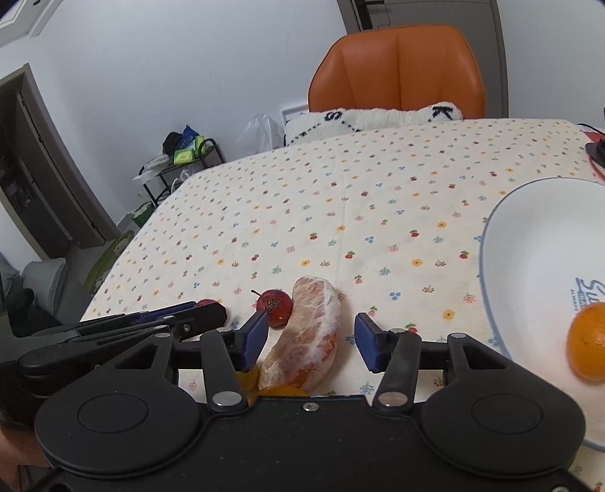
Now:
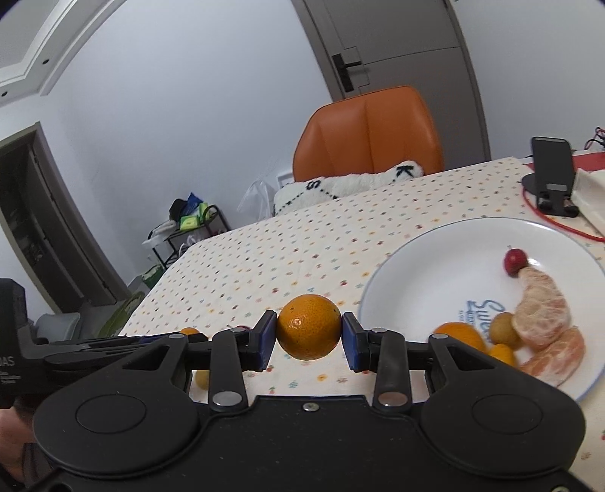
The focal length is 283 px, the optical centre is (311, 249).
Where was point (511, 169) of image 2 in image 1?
[570, 132]
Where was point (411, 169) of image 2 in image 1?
[450, 111]
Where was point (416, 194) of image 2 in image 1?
[475, 136]
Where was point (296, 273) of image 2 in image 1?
[340, 213]
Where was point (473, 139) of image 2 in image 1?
[492, 96]
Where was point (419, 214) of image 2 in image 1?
[488, 159]
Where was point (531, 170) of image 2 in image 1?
[591, 140]
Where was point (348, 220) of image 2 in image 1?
[397, 155]
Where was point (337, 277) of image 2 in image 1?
[403, 224]
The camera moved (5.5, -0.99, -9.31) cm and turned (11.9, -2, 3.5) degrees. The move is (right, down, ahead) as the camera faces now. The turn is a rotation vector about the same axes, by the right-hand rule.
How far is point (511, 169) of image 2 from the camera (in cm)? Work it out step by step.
Same point in image 1: (570, 132)
Lens distortion: too large to triangulate
Depth ≈ 37.3 cm
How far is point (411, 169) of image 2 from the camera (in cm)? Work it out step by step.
Same point in image 1: (450, 111)
Lens distortion: too large to triangulate
Depth ≈ 61.9 cm
